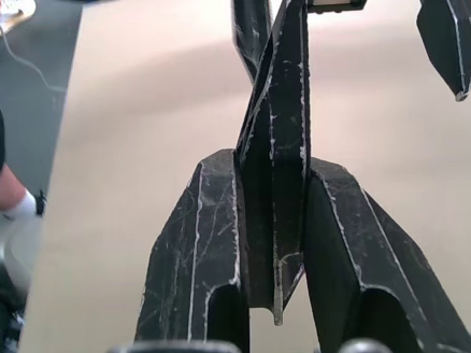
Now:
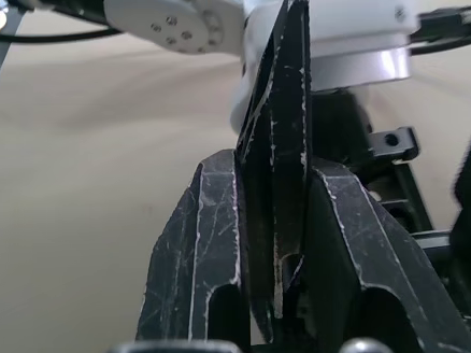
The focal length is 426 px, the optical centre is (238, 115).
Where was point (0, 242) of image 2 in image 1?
[87, 302]
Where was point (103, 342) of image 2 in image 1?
out of view
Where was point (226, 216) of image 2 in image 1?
on the gripper
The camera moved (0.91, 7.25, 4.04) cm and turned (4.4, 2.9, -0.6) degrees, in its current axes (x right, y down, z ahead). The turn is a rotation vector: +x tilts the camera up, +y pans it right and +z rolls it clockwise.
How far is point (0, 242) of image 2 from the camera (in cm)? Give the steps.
Match in image 1: (87, 302)
Lens distortion: small
With the camera's turn undone = (87, 302) rotated by (-4.4, -2.9, 0.6) degrees = (54, 345)
Shift in y = 345 - 242 = 103 px
Pixels from centre = 345 - 115 = 230 px
Depth = (focal length * move down - pixels from centre * move ahead) / shift = (426 * 7.25 - 230 * 4.04) / 103 = (3088.5 - 929.2) / 103 = 2159.3 / 103 = 21.0 cm
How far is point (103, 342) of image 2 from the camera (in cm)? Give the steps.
Match in image 1: out of view, so can't triangulate
Depth by eye ~ 16.8 cm
